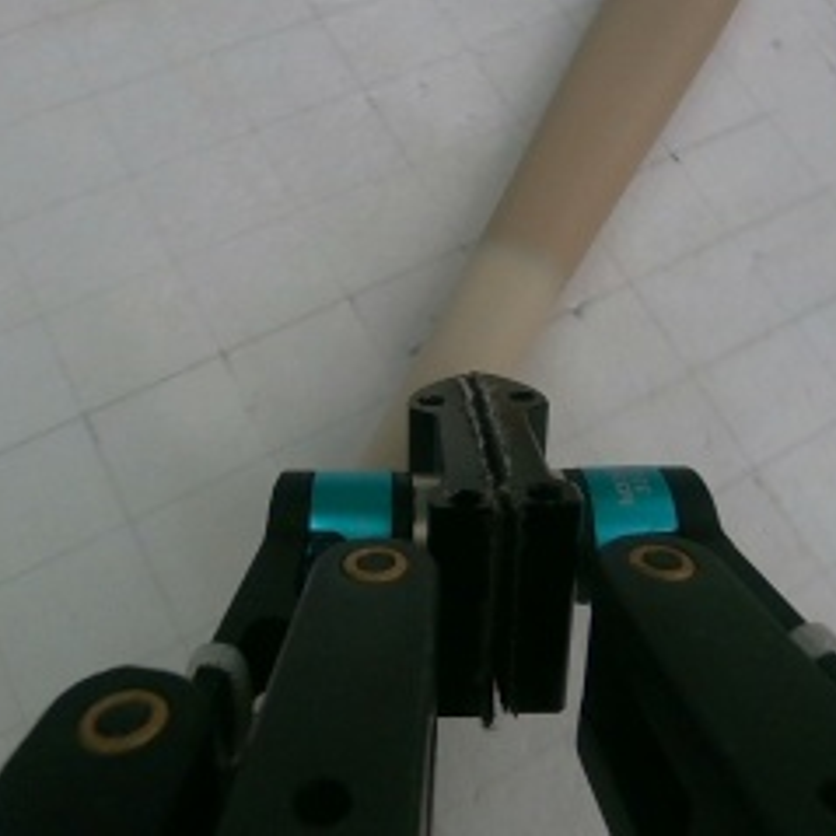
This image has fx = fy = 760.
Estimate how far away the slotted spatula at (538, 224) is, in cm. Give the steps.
Actual size ≈ 1.7 cm
Edges: (502, 202), (586, 253)
Size in pixels = √((586 - 502)² + (253 - 202)²) = 98 px
Depth = focal length × actual size / size in pixels = 760 × 1.7 / 98 = 13.2 cm
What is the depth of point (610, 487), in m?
0.08
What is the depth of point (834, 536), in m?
0.12
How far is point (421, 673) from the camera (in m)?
0.06
